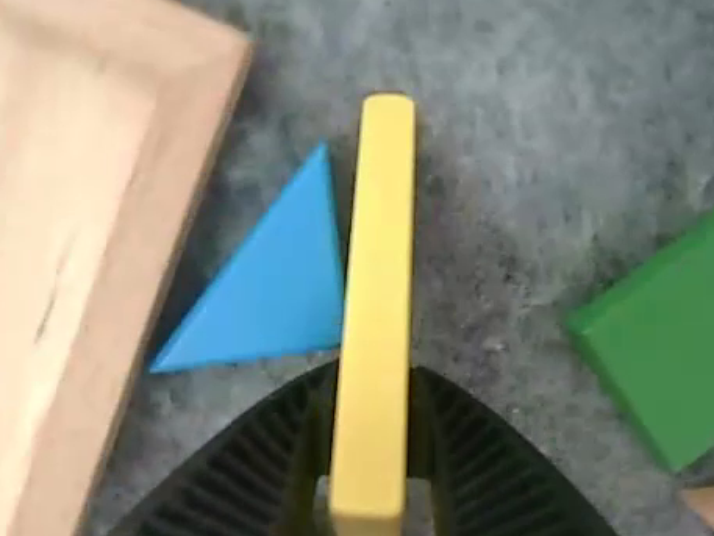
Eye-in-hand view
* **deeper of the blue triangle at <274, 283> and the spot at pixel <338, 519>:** blue triangle at <274, 283>
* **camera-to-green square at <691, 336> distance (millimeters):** 126
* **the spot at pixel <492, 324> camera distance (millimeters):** 134
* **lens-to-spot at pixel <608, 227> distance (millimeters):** 131
